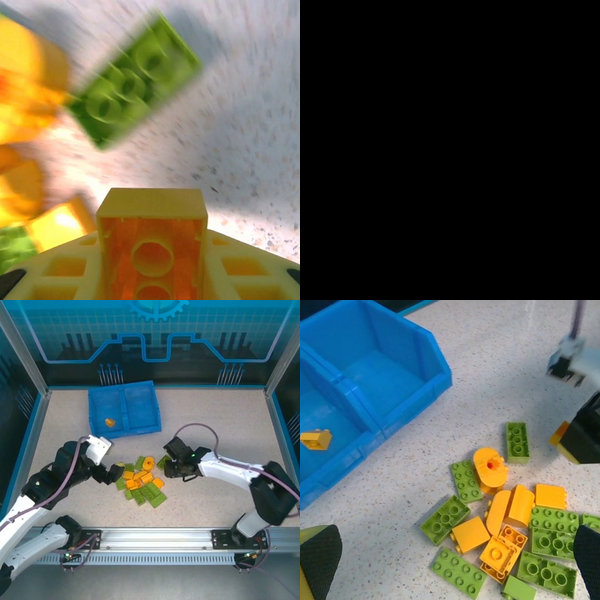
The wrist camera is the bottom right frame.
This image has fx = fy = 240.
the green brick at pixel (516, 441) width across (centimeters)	3.5
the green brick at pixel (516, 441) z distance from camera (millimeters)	379
